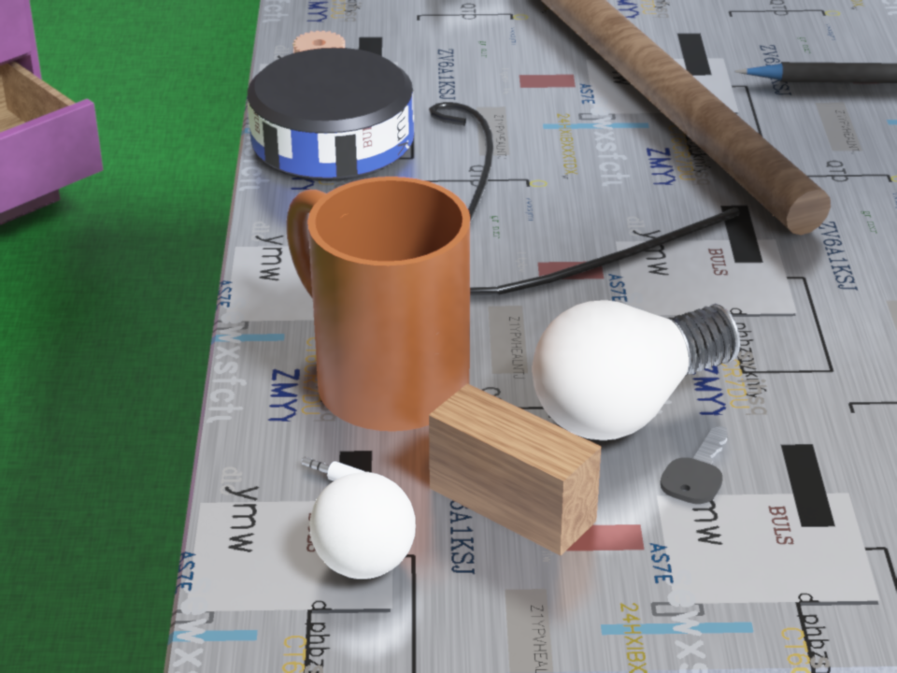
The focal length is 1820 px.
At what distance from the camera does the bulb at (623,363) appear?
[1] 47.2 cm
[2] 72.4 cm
[2]
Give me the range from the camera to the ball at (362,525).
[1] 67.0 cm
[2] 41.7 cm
[1]
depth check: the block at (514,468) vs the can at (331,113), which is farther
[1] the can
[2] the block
[1]
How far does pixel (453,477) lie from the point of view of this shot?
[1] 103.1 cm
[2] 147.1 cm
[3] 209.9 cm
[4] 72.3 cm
[4]
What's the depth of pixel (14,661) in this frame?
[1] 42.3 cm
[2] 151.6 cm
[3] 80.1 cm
[2]
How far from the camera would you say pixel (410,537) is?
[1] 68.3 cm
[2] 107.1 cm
[1]
